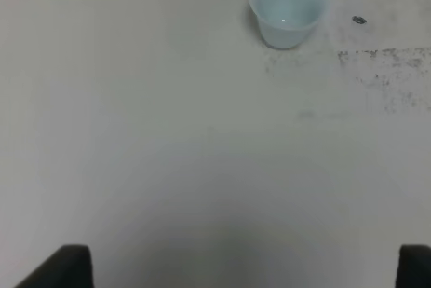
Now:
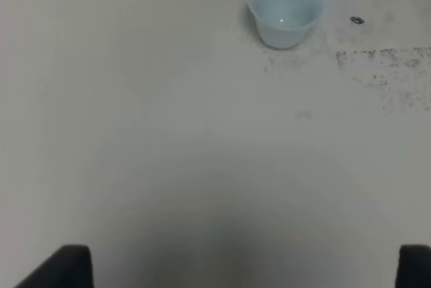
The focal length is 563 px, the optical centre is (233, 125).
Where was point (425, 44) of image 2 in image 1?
[427, 44]
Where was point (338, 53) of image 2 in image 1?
[340, 53]
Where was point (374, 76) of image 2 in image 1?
[376, 76]
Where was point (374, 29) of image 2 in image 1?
[376, 28]
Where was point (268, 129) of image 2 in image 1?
[270, 129]
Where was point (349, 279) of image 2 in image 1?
[351, 279]
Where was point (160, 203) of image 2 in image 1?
[162, 203]
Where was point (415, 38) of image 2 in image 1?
[417, 38]
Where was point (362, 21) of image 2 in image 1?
[364, 21]
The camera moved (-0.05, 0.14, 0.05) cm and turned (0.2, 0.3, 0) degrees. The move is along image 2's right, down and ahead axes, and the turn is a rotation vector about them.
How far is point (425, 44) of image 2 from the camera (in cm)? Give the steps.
Match in image 1: (427, 44)
Lens distortion: small
Without the rotation = (427, 44) rotated by (-0.2, -0.3, 0) degrees = (424, 46)
Disparity in y = 46 - 44 = 2 px, too small to triangulate
Depth: about 43.6 cm
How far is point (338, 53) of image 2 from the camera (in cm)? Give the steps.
Match in image 1: (340, 53)
Lens distortion: small
Without the rotation = (340, 53) rotated by (-0.2, -0.3, 0) degrees = (337, 55)
Disparity in y = 55 - 53 = 2 px, too small to triangulate
Depth: about 42.7 cm
